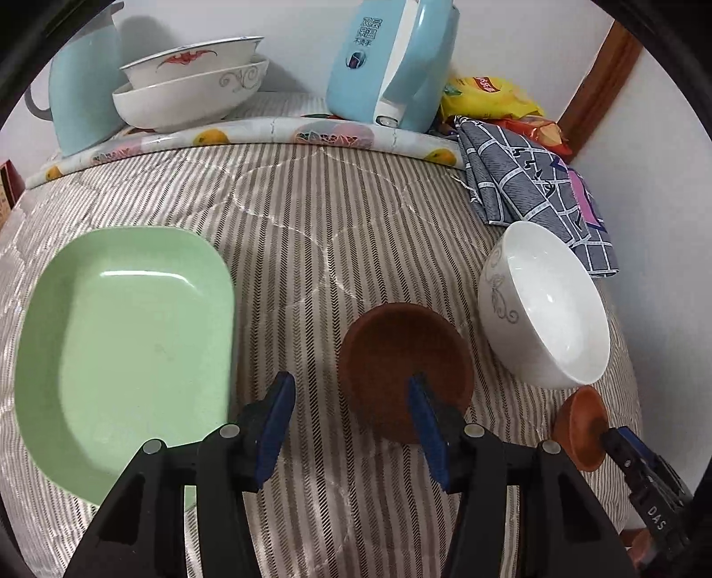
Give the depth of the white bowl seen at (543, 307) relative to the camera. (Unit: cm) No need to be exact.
18 cm.
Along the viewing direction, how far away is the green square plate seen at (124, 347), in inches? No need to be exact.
4 in.
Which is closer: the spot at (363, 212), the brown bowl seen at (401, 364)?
The brown bowl seen at (401, 364).
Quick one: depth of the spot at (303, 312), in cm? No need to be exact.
16 cm.
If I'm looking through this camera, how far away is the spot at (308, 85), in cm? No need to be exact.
32 cm.
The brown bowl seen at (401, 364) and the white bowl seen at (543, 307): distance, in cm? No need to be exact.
14 cm.
